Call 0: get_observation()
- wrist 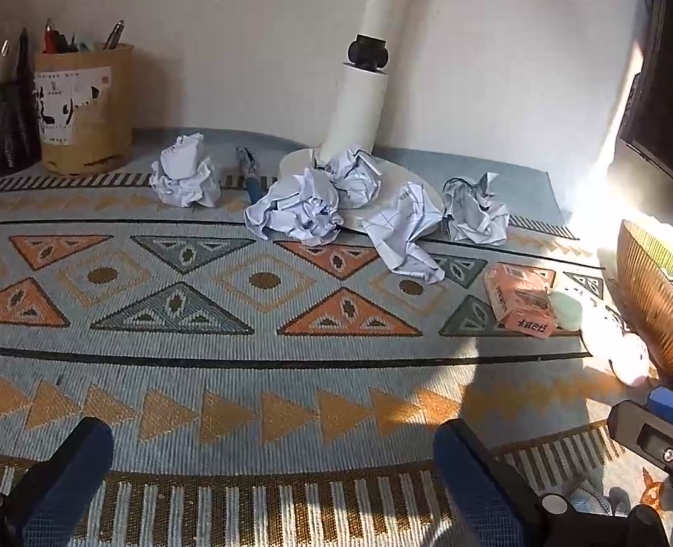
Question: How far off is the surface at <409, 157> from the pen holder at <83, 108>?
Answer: Approx. 354 millimeters.

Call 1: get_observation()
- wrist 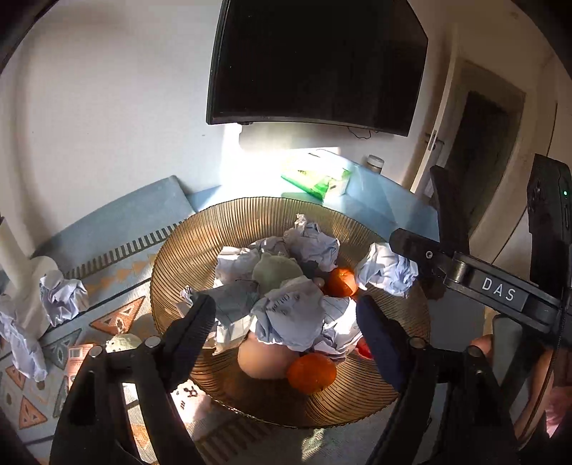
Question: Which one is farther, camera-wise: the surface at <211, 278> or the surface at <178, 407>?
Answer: The surface at <211, 278>.

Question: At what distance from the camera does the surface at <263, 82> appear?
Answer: Approx. 258 millimeters.

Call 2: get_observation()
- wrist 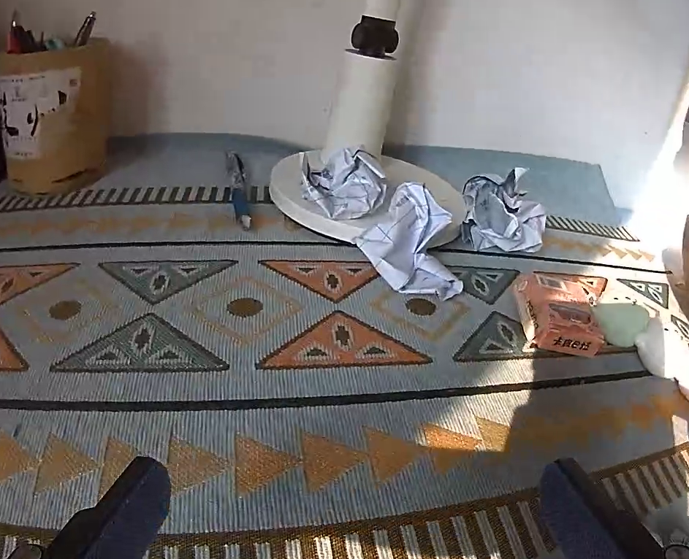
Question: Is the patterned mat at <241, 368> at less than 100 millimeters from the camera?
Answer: No.

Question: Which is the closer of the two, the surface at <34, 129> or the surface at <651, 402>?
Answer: The surface at <651, 402>.

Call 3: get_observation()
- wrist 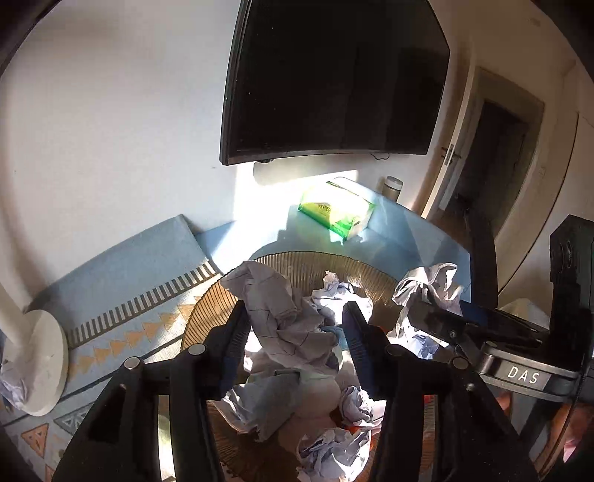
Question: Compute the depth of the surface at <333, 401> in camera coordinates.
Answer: Approx. 156 millimeters.

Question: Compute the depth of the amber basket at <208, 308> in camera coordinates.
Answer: Approx. 190 millimeters.

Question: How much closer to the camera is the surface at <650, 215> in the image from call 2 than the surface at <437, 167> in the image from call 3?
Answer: 907 millimeters.

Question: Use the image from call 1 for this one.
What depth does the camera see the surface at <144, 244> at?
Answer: Approx. 279 millimeters.

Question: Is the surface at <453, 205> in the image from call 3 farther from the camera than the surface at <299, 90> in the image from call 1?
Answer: Yes.

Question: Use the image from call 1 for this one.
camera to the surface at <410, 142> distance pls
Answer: Approx. 1261 millimeters.

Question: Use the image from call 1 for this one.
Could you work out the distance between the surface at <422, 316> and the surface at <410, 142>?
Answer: Approx. 1528 millimeters.

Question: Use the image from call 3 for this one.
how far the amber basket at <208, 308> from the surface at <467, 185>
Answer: Approx. 3956 millimeters.

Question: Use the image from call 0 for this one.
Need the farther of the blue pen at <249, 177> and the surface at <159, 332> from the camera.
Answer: The blue pen at <249, 177>.

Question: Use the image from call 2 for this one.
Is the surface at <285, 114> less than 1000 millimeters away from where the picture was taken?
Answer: Yes.

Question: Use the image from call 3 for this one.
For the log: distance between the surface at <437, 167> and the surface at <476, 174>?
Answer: Approx. 2080 millimeters.

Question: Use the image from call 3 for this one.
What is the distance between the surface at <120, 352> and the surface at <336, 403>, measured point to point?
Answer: Approx. 238 millimeters.

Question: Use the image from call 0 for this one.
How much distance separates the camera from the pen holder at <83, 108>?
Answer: Approx. 253 millimeters.

